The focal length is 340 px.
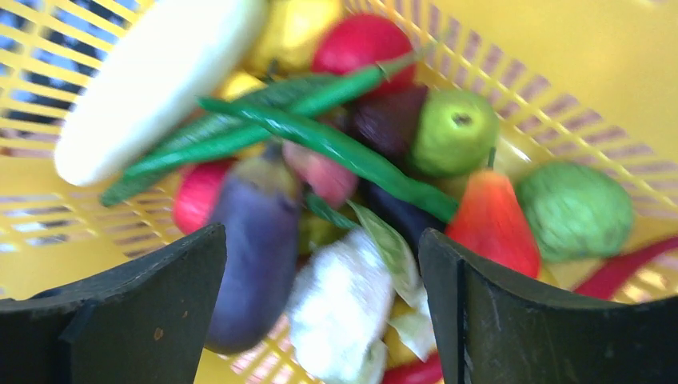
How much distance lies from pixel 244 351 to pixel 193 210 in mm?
109

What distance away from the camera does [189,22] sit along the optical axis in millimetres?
228

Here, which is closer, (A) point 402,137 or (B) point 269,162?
(B) point 269,162

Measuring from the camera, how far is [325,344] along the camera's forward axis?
21.7 cm

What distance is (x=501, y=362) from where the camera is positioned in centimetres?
7.3

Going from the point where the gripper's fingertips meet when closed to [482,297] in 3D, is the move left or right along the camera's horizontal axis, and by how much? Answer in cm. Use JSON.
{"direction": "right", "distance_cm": 4.1}

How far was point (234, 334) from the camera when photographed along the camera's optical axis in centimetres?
20.5

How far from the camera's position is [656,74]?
0.142m

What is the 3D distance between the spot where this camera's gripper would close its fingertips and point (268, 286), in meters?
0.079

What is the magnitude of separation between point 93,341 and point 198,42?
0.215 m

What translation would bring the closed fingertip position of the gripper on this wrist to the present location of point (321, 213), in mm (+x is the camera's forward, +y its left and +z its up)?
(100, 4, 1)

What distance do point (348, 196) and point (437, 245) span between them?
139 mm

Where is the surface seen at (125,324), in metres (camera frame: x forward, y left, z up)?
(0.079, 0.049, -0.031)

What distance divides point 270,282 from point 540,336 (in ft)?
0.561

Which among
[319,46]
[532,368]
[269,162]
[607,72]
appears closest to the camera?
[532,368]

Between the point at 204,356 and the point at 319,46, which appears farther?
the point at 319,46

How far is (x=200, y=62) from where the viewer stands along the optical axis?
238 millimetres

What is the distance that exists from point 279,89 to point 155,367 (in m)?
0.192

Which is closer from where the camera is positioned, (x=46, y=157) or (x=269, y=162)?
(x=269, y=162)

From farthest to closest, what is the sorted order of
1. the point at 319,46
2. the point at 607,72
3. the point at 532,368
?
the point at 319,46 > the point at 607,72 > the point at 532,368

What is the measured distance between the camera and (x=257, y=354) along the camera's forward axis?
267 mm

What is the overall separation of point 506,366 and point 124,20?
30.2 cm

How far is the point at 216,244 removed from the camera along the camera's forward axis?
5.37 inches

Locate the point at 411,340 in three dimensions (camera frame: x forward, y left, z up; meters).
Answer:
(0.232, -0.052, -0.102)

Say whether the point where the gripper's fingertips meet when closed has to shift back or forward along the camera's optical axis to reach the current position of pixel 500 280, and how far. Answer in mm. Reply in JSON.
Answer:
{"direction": "back", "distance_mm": 65}

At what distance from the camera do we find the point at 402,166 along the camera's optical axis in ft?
0.816

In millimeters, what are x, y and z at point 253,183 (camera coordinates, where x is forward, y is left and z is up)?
(203, 48, 4)
